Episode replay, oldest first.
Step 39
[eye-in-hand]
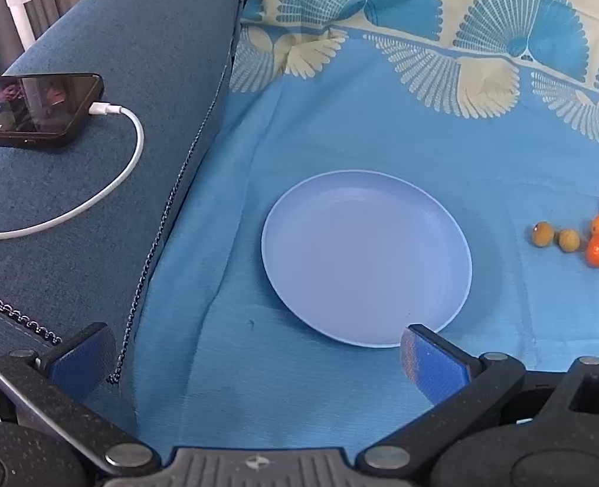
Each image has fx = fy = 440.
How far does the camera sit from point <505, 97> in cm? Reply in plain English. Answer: From the viewpoint of this photo, point <505, 97> is 58.4 centimeters away.
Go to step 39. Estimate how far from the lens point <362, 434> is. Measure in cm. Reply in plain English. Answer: The camera depth at point <362, 434> is 31.2 centimeters.
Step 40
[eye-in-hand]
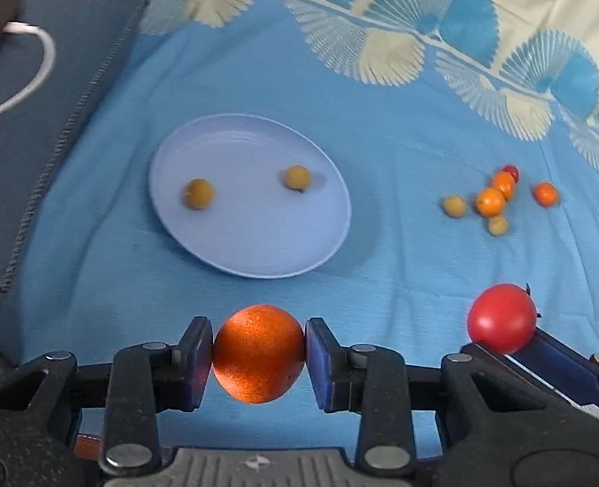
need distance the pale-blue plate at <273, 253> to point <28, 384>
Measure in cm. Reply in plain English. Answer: Between the pale-blue plate at <273, 253> and point <28, 384>, the distance is 32.3 centimeters.
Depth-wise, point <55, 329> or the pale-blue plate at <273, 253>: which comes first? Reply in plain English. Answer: Comparing point <55, 329> and the pale-blue plate at <273, 253>, the smaller distance from the camera belongs to point <55, 329>.
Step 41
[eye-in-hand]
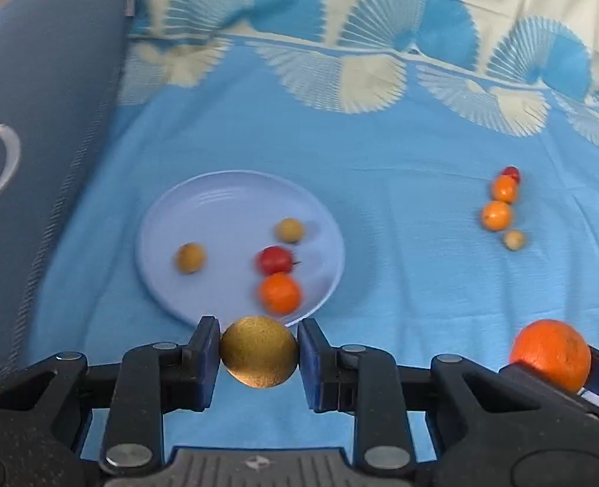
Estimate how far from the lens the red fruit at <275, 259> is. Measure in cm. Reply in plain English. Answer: The picture puts the red fruit at <275, 259> at a depth of 40.1 centimeters.
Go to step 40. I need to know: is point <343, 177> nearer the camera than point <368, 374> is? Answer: no
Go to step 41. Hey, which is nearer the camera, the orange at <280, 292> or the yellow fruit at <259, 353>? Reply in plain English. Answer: Of the yellow fruit at <259, 353> and the orange at <280, 292>, the one nearer the lens is the yellow fruit.
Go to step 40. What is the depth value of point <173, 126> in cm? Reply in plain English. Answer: The range from the camera to point <173, 126> is 44.4 centimeters.
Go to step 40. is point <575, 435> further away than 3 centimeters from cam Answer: yes
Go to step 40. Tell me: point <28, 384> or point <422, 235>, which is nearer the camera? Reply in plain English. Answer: In the depth comparison of point <28, 384> and point <422, 235>, the closer one is point <28, 384>.
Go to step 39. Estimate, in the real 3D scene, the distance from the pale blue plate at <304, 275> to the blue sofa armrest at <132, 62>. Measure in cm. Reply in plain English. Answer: The vector from the pale blue plate at <304, 275> to the blue sofa armrest at <132, 62> has a length of 24.2 centimeters.
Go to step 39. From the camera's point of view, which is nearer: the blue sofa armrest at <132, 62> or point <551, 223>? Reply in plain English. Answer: Between the blue sofa armrest at <132, 62> and point <551, 223>, the one more in the foreground is the blue sofa armrest at <132, 62>.
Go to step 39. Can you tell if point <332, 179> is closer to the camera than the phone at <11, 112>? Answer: no
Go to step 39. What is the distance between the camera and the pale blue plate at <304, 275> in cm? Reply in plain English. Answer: In camera coordinates, the pale blue plate at <304, 275> has a depth of 38.4 centimeters.
